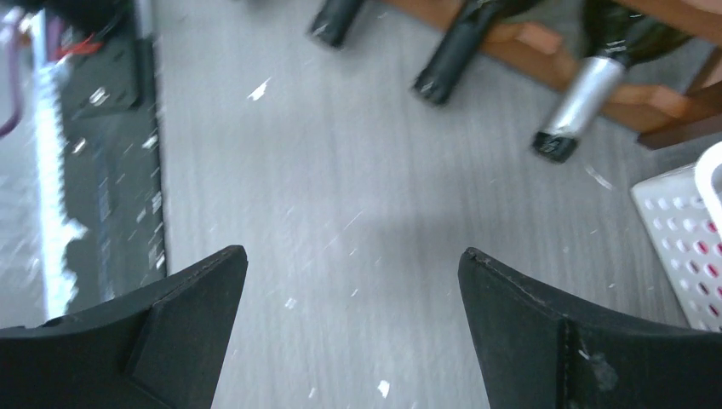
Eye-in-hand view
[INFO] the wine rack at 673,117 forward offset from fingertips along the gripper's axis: 118mm.
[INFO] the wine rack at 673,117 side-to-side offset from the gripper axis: 212mm to the right.
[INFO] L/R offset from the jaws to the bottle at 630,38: 179mm to the right.
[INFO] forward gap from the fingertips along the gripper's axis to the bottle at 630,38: 151mm.
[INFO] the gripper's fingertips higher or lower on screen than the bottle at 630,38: Lower.
